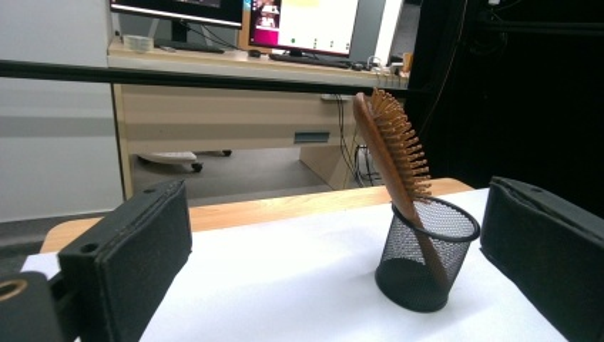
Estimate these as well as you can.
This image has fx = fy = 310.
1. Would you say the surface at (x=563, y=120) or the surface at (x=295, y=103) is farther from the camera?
the surface at (x=295, y=103)
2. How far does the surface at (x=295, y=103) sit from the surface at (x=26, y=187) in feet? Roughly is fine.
about 4 feet
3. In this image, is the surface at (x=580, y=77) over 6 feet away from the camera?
no
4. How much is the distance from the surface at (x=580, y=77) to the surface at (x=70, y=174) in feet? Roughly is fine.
about 6 feet
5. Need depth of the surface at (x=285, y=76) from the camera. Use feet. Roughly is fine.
about 5 feet
